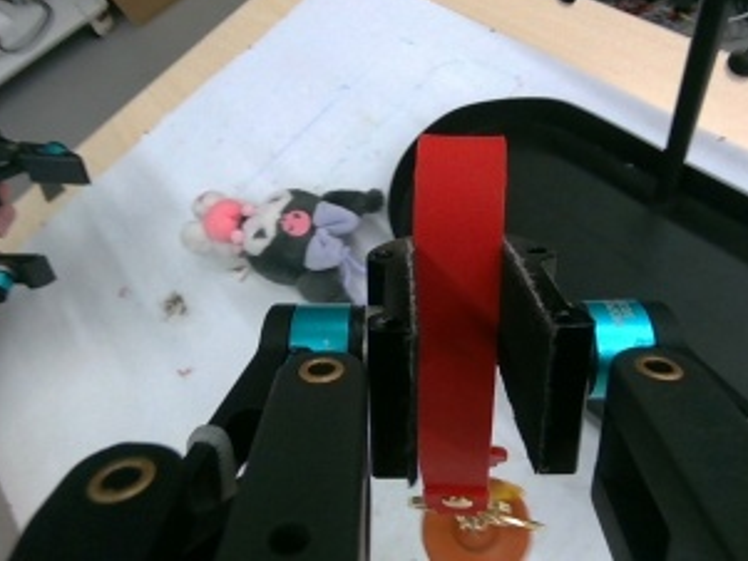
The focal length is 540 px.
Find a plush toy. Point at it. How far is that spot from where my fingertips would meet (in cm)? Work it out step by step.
Where the fingertips would meet: at (442, 294), depth ~ 11.2 cm
Plush toy: at (277, 237), depth ~ 34.2 cm
Forward = object depth - fingertip depth = 34.2 - 11.2 = 23.0 cm
Right of the fingertips ~ -8.6 cm
Down from the fingertips ~ -2.3 cm
Straight-line distance = sqrt(forward**2 + right**2 + down**2) = sqrt(23.0**2 + (-8.6)**2 + (-2.3)**2) = 24.7 cm
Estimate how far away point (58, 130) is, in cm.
160.3
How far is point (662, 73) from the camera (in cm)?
40.5
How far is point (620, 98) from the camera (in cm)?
38.5
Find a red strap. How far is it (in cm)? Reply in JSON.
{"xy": [475, 229], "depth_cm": 8.6}
